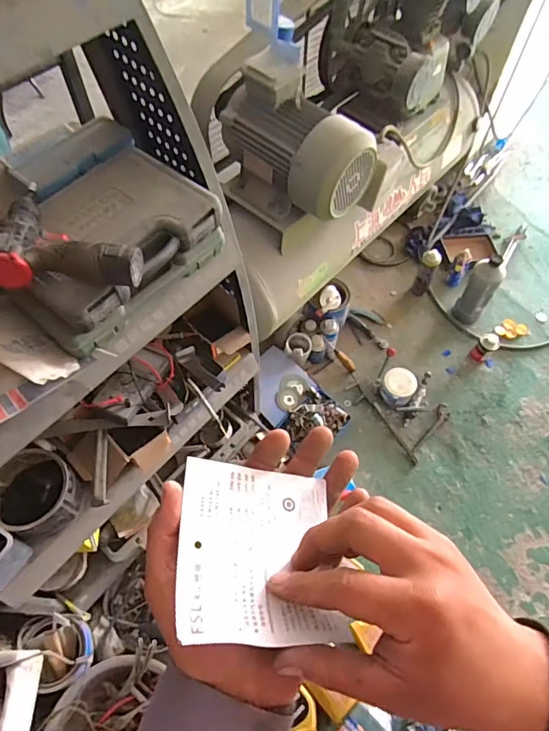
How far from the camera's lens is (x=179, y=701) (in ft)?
0.838

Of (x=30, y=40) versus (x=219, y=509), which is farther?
(x=30, y=40)

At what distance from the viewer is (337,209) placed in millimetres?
1186

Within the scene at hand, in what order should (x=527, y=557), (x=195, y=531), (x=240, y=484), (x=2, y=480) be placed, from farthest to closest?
(x=527, y=557), (x=2, y=480), (x=240, y=484), (x=195, y=531)

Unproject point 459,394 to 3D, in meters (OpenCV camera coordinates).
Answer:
(0.645, 0.100, 1.628)

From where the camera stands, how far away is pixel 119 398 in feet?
3.086

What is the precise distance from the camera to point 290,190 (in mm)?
1150

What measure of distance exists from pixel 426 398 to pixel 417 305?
0.400 m

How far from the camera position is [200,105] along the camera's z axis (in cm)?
125.0

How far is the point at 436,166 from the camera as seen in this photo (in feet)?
5.635

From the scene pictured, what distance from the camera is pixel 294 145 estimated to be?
111.0 cm

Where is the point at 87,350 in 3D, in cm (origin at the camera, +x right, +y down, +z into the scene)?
(-27.7, -2.2, 69.4)

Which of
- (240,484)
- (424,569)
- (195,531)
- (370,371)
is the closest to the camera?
(424,569)

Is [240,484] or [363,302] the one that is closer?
[240,484]

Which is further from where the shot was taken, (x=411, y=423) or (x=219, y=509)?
(x=411, y=423)

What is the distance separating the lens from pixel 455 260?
1.827 m

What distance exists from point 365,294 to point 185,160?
1.197 meters

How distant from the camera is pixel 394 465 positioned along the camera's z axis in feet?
4.966

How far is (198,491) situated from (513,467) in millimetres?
1492

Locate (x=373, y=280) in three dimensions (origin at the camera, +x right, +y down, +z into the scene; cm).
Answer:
(40.5, -34.8, 191.3)

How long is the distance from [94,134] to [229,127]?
49.8 cm

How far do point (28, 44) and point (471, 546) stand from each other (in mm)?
1526

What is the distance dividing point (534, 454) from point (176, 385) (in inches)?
47.80
